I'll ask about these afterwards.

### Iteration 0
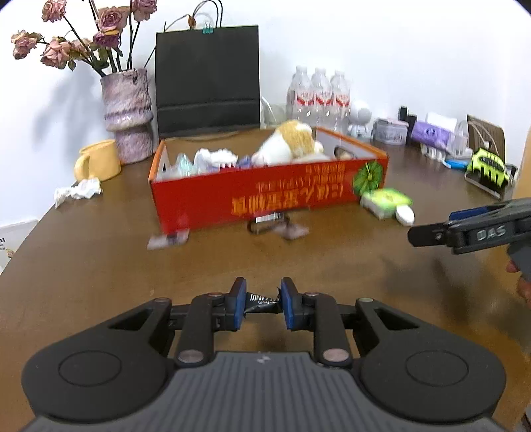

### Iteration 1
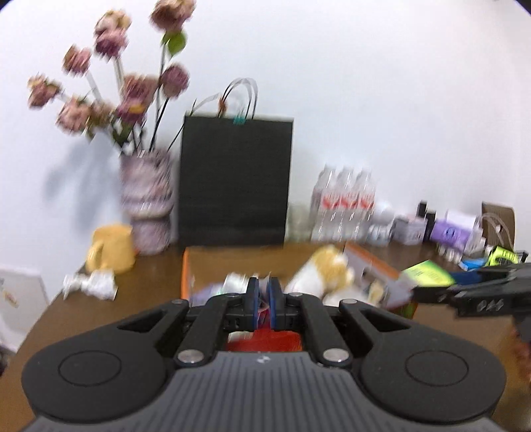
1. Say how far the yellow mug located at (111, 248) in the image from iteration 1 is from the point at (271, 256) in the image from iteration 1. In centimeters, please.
32.5cm
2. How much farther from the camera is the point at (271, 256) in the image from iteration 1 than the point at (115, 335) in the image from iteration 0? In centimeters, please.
41.0cm
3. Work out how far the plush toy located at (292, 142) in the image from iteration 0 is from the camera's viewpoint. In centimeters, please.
38.4cm
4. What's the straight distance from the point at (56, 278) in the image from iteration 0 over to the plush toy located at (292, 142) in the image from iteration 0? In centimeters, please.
38.9cm
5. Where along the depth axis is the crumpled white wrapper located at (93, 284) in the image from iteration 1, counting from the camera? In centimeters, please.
36.8cm
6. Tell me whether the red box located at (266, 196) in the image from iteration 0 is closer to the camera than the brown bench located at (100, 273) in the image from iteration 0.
no
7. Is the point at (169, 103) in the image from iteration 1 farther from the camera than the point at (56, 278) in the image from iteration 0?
yes
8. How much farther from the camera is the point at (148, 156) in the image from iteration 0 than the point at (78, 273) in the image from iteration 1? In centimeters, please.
17.2cm
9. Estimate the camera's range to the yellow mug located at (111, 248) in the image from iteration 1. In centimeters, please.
43.3cm
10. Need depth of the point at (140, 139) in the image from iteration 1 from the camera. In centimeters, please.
46.9cm
